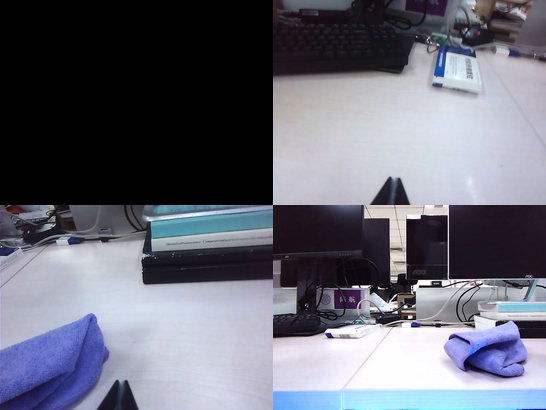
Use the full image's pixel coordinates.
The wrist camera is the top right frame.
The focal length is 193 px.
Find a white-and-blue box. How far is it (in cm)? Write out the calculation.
Location: (457, 70)
Opposite edges: (435, 64), (479, 72)
Span in pixels = sqrt((479 - 435)^2 + (72 - 64)^2) = 45 px
Real span: about 9.6 cm
Distance = focal length * real span / span in pixels = 193 * 9.6 / 45 = 41.2 cm
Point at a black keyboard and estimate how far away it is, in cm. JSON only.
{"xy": [337, 47], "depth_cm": 36.6}
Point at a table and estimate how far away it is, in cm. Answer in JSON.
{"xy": [401, 141], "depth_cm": 26.9}
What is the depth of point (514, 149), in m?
0.286
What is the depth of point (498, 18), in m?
0.614
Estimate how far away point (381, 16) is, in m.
0.484
